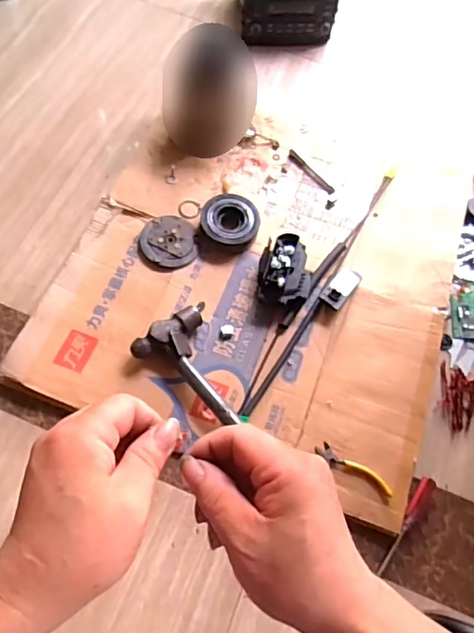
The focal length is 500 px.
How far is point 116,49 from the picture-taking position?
1164 millimetres

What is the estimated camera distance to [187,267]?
87.4 centimetres

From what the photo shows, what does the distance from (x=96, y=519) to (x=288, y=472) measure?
9.9cm

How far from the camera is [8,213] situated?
0.92 metres

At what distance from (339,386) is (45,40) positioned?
1.02m

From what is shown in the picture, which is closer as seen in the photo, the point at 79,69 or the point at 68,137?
the point at 68,137

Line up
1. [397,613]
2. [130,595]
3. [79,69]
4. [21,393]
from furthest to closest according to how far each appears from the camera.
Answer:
[79,69], [21,393], [130,595], [397,613]

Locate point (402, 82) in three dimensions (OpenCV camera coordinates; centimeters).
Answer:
(37.7, -53.3, 114.6)

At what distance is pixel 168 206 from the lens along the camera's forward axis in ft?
3.04

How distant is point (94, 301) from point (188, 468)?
589 millimetres

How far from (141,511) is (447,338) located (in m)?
0.73

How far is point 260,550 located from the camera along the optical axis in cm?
25.6

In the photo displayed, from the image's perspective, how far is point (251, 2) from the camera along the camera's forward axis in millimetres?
1091

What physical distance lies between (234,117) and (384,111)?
0.38 metres

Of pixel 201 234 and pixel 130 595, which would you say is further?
pixel 201 234

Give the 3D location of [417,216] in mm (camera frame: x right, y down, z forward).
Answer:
(339, -187, 948)

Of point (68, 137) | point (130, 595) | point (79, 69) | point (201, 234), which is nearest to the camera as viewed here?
point (130, 595)

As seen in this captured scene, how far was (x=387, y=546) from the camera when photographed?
28.35 inches

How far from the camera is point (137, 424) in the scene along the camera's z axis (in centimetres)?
29.6

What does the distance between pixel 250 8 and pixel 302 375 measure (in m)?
0.83

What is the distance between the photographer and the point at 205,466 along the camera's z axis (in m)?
0.29

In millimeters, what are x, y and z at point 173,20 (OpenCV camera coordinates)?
(-152, -705, 1200)
